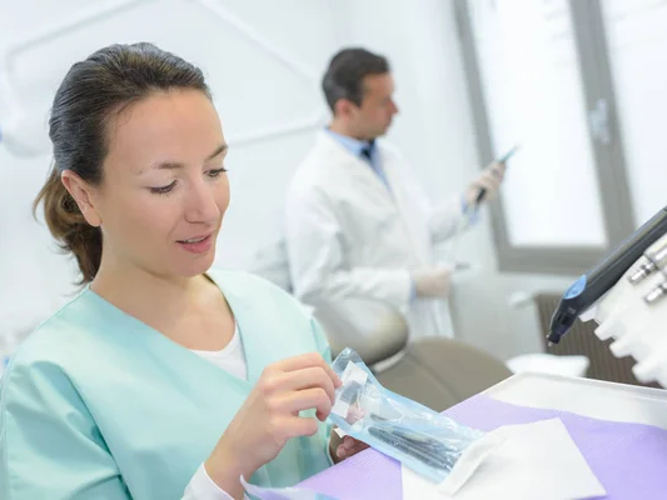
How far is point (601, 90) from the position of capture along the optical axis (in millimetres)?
2445

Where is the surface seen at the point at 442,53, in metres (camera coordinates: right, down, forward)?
(0.43, -0.78, 2.96)

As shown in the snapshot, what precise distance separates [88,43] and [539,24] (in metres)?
1.56

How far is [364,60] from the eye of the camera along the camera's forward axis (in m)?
2.27

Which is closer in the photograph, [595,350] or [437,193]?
[595,350]

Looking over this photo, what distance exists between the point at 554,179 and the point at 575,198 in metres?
0.11

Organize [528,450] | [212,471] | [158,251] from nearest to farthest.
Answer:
[528,450]
[212,471]
[158,251]

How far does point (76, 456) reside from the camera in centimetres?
79

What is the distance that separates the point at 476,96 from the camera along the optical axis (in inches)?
117

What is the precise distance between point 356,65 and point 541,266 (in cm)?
112

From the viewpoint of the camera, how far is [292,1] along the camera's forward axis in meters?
2.93

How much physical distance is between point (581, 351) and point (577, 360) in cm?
48

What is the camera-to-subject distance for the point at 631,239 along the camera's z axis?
0.58 m

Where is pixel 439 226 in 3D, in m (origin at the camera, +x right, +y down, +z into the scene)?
(0.37, -0.08, 2.61)

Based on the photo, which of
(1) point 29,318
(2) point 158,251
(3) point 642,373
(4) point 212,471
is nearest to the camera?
(3) point 642,373

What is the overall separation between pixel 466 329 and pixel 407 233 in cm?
74

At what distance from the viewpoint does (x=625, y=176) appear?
8.04ft

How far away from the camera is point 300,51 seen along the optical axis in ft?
9.77

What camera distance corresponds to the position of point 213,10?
2625 mm

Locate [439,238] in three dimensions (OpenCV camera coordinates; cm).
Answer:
(38, -4, 267)

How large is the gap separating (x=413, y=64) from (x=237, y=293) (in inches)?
82.7

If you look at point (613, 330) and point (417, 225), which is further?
point (417, 225)

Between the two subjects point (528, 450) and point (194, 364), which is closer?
point (528, 450)
